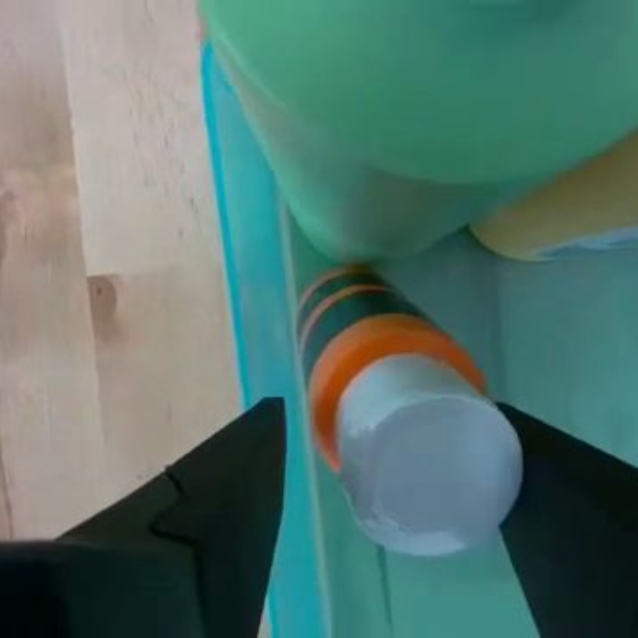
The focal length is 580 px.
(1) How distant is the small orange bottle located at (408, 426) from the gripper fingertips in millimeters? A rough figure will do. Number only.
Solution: 35
